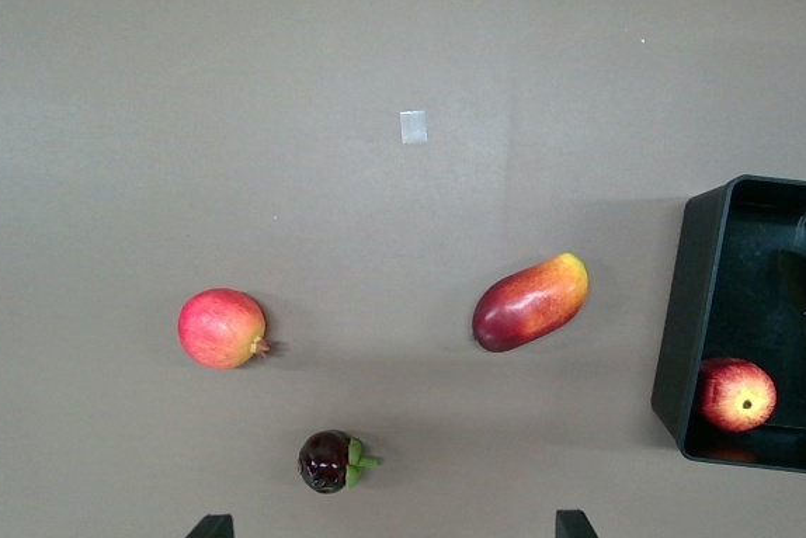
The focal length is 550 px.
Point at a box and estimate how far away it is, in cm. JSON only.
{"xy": [754, 235], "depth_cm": 53.0}
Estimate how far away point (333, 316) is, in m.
0.554
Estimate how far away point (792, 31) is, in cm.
49.8
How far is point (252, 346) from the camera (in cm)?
51.5
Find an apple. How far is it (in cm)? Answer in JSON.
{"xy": [735, 391], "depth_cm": 49.1}
